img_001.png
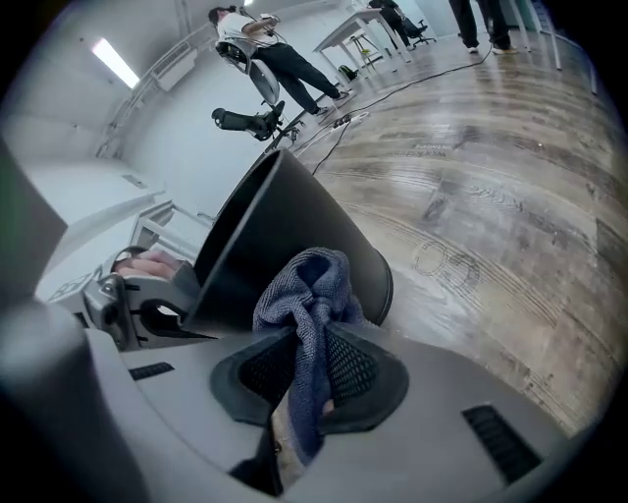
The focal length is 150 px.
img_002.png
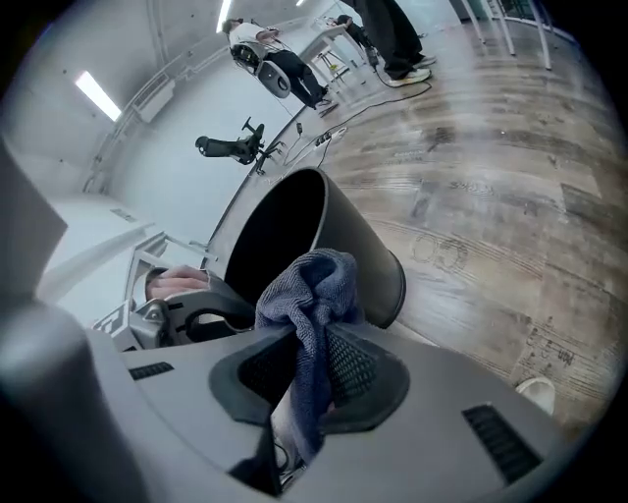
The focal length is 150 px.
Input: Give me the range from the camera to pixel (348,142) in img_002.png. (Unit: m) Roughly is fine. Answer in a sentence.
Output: Pixel (348,142) in img_002.png has a depth from the camera of 0.65 m.
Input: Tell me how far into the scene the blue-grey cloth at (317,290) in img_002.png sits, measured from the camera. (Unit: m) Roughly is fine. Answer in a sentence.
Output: From the look of it, the blue-grey cloth at (317,290) in img_002.png is 0.11 m from the camera.
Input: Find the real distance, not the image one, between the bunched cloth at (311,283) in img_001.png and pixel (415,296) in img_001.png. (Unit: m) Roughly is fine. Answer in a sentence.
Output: The distance of the bunched cloth at (311,283) in img_001.png from pixel (415,296) in img_001.png is about 0.20 m.
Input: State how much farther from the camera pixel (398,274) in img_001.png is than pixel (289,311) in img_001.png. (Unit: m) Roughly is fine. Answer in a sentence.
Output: The extra depth of pixel (398,274) in img_001.png over pixel (289,311) in img_001.png is 0.14 m.
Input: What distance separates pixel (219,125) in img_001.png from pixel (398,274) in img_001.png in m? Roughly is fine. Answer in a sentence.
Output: The vector from pixel (219,125) in img_001.png to pixel (398,274) in img_001.png has a length of 2.38 m.
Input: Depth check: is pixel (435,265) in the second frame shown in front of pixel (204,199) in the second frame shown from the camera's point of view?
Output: Yes
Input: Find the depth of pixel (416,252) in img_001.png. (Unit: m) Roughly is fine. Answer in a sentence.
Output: In camera coordinates, pixel (416,252) in img_001.png has a depth of 0.23 m.
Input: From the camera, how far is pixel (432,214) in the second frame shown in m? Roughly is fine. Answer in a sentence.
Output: From the lens, pixel (432,214) in the second frame shown is about 0.27 m away.
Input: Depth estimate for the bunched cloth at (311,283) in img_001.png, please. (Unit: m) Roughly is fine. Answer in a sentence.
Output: The photo places the bunched cloth at (311,283) in img_001.png at a depth of 0.11 m.
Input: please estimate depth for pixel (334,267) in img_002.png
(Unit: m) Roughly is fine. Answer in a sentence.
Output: Pixel (334,267) in img_002.png lies at roughly 0.11 m from the camera.
